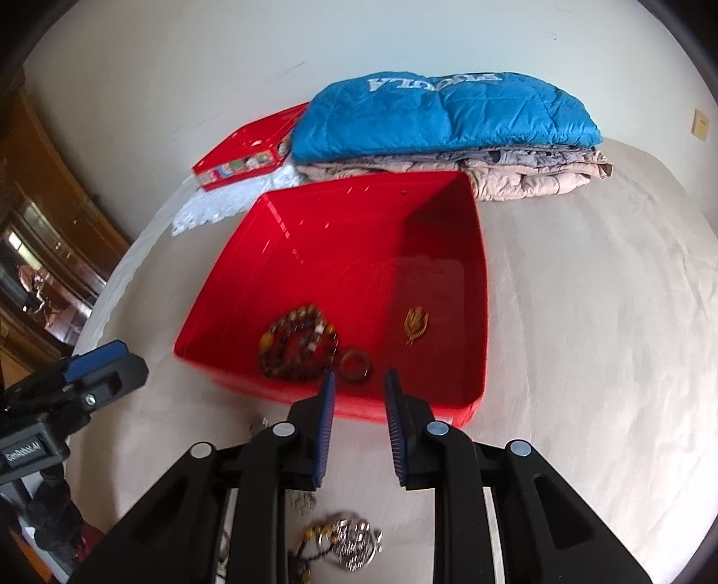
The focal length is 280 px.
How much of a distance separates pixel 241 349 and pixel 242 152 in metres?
0.389

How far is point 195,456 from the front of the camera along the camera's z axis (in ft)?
0.198

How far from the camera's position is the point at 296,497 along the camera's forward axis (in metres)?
0.177

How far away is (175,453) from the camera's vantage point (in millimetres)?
219

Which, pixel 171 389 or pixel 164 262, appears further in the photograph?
pixel 164 262

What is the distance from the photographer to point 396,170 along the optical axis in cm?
35.0

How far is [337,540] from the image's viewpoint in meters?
0.148

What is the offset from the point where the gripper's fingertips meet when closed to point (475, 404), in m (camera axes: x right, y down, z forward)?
(0.061, 0.016, 0.002)

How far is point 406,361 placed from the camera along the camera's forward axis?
0.223 metres

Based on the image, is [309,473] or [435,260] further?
[435,260]

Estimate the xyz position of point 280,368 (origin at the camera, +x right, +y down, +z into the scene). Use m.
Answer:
(-0.073, 0.058, 0.246)

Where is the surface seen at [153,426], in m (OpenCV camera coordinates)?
(-0.251, 0.148, 0.243)

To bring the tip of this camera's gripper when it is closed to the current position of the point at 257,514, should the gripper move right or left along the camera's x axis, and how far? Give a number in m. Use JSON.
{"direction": "left", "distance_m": 0.024}

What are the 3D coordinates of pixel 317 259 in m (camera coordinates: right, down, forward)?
(-0.048, -0.054, 0.318)

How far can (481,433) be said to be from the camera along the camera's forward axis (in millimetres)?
174

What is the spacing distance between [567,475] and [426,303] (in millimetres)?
198

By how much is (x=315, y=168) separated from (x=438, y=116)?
0.217m

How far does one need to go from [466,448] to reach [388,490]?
0.139m

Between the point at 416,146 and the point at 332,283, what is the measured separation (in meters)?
0.215

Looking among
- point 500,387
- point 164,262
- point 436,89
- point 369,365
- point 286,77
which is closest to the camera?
point 500,387

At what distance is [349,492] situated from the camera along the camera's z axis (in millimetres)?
173

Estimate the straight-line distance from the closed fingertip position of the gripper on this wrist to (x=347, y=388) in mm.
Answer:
100

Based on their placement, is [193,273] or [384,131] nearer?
[384,131]

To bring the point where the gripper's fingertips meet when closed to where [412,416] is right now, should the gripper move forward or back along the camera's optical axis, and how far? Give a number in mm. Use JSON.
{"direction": "back", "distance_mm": 42}

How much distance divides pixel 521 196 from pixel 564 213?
0.206ft

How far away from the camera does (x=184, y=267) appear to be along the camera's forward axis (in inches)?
15.81

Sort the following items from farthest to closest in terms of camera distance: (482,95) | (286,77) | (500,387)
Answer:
(286,77)
(482,95)
(500,387)
